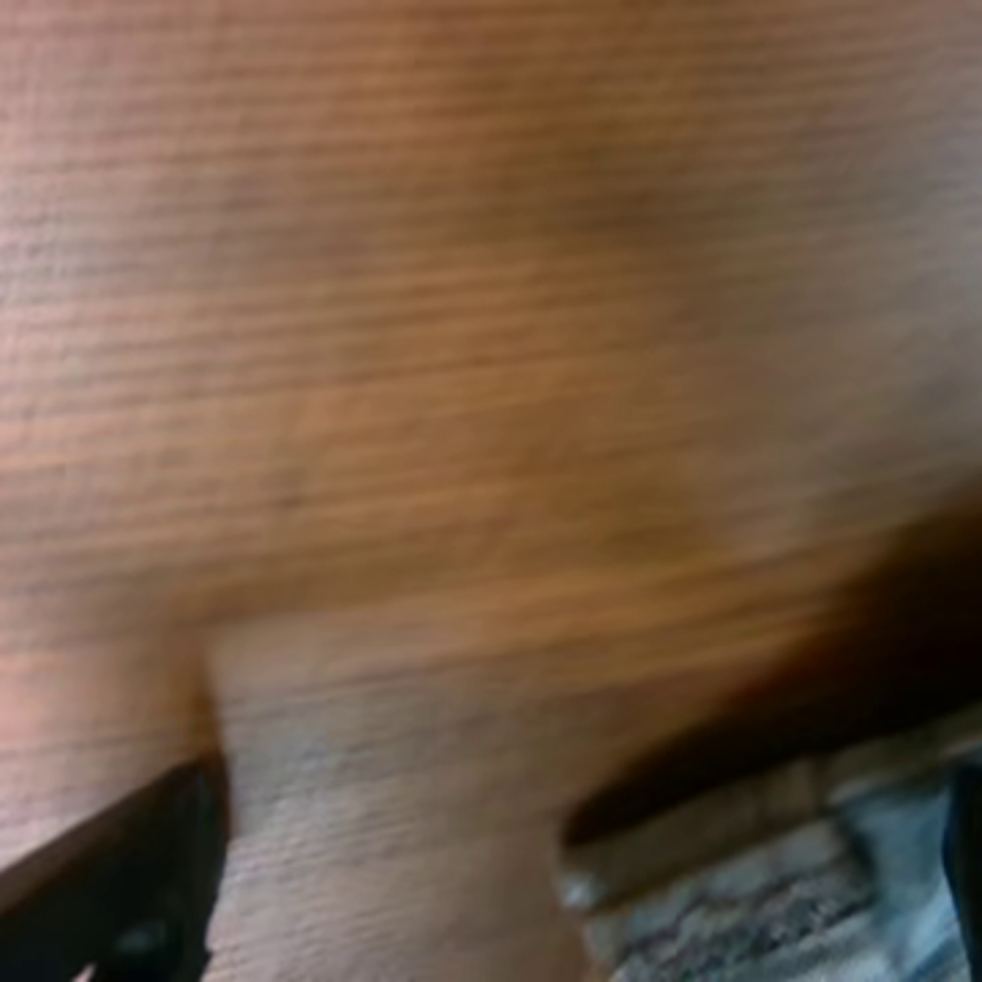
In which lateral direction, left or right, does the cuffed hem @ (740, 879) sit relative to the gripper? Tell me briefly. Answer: For the cuffed hem @ (740, 879), it's right.
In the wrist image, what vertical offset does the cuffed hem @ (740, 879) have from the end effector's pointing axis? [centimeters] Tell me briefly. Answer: Nudge it 2.0 cm down.
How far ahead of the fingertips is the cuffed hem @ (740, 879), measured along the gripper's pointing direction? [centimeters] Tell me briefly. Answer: Roughly 0.8 cm.
